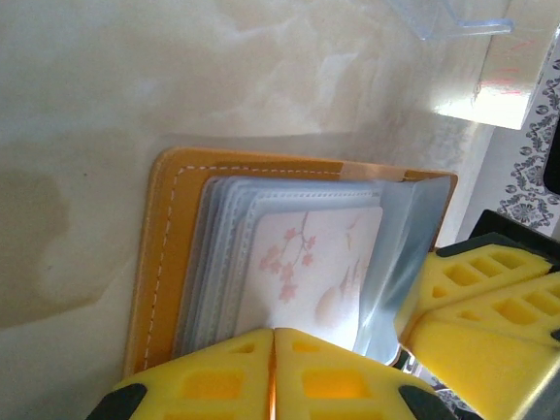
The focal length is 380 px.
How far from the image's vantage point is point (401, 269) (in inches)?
5.38

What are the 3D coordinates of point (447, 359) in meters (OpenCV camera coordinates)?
(0.051, 0.045, 0.116)

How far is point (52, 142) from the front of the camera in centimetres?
4.9

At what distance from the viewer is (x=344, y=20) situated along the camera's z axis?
10.0 centimetres

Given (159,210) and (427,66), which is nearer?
(159,210)

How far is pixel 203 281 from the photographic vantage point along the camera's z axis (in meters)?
0.07

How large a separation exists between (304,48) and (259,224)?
1.72 inches

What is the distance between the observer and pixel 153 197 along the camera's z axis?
0.213 feet

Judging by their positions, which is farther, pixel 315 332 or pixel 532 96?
pixel 532 96

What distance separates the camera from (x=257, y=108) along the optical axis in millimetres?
82

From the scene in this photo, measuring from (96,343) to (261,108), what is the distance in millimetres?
57

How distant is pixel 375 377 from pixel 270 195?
3.8 centimetres

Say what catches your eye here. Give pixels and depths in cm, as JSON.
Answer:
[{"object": "open card holder", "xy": [167, 264], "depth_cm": 7.0}]

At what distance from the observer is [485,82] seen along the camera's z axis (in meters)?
0.30

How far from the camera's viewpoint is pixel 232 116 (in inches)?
3.00

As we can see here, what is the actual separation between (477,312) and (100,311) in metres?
0.11

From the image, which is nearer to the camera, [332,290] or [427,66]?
[332,290]

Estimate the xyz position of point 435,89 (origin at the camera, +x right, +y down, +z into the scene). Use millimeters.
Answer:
(79, -62, 197)
